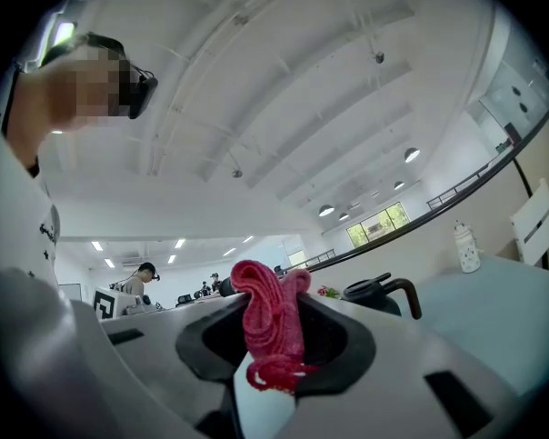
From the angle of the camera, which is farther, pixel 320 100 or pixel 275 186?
pixel 275 186

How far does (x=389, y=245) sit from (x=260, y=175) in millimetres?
3620

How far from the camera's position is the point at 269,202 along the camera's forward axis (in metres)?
4.658

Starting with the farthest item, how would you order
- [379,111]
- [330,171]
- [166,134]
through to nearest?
1. [330,171]
2. [379,111]
3. [166,134]

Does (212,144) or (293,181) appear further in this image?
(293,181)

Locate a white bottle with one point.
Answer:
(465,245)

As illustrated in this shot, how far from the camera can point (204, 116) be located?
6.060ft

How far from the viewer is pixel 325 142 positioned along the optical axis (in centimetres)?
336.5

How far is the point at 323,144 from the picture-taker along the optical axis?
3.411 metres

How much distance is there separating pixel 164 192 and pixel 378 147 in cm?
634.0

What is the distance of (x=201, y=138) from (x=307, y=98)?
7.190 feet

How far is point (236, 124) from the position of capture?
2.208m

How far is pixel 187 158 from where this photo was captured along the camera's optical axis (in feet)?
7.827

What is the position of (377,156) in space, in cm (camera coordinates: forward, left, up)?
(399.4, -372.2, 230.6)

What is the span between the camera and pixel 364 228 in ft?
17.885

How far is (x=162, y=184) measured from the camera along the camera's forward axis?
2.334m

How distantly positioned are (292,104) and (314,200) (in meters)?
3.831

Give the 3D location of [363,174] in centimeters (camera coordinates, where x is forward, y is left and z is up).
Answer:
(484.8, -360.4, 184.1)
